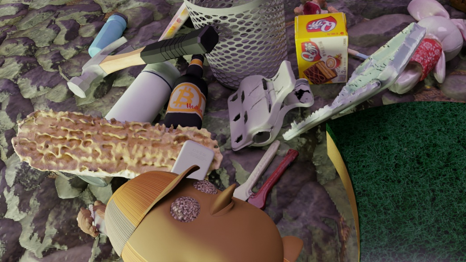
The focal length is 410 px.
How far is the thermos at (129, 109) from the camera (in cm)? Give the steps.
Opposite edges: (169, 62), (84, 181)
Real size parallel to the image plane ≈ 23.8 cm
Apparent size = √((169 − 84)² + (181 − 62)²) = 146 px
Distance from the camera = focal length × real size / apparent size = 410 × 23.8 / 146 = 66.8 cm
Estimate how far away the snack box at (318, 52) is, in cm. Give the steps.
Opposite edges: (321, 13), (321, 83)
Real size parallel to the image plane ≈ 11.7 cm
Apparent size = 83 − 13 = 70 px
Distance from the camera = focal length × real size / apparent size = 410 × 11.7 / 70 = 68.5 cm
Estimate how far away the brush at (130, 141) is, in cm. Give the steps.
Opposite edges: (12, 138), (220, 163)
Real size parallel to the image plane ≈ 29.2 cm
Apparent size = √((220 − 12)² + (163 − 138)²) = 209 px
Distance from the camera = focal length × real size / apparent size = 410 × 29.2 / 209 = 57.3 cm
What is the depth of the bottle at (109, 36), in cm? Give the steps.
Opposite edges: (120, 13), (90, 57)
Real size parallel to the image plane ≈ 10.9 cm
Apparent size = √((120 − 90)² + (57 − 13)²) = 53 px
Distance from the camera = focal length × real size / apparent size = 410 × 10.9 / 53 = 84.3 cm
